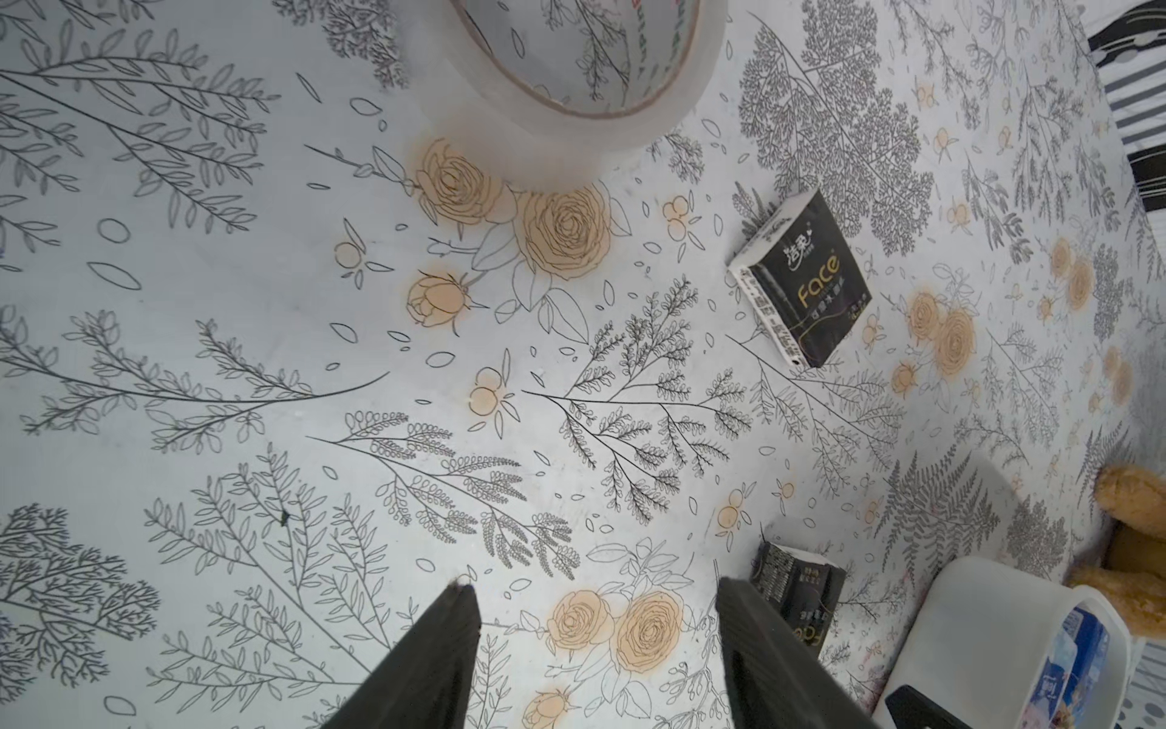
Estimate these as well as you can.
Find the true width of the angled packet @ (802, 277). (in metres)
0.049m
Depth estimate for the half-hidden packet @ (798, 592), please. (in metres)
0.205m
